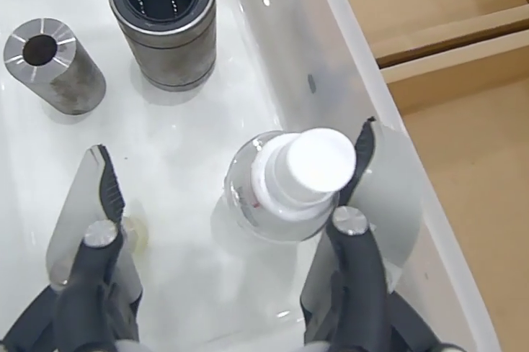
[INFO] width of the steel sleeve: 37 mm
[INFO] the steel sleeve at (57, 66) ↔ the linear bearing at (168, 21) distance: 63 mm
